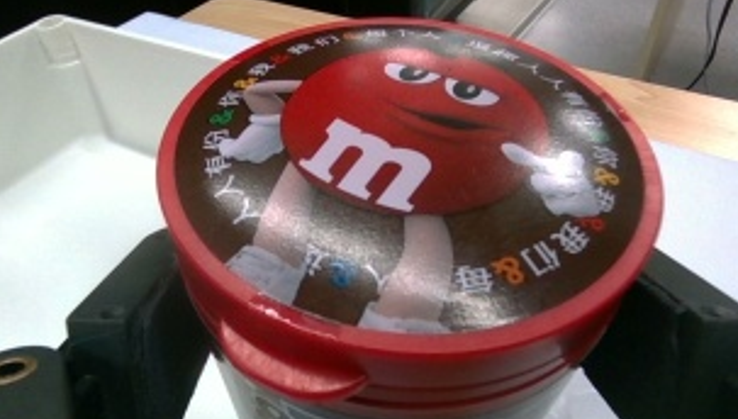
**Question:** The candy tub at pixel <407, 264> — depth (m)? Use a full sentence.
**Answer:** Along the camera's viewing axis, the candy tub at pixel <407, 264> is 0.060 m out.

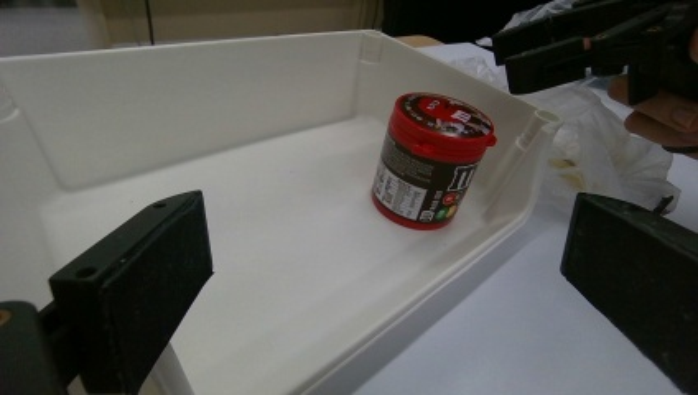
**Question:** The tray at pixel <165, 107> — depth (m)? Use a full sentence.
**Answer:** Along the camera's viewing axis, the tray at pixel <165, 107> is 0.243 m out.

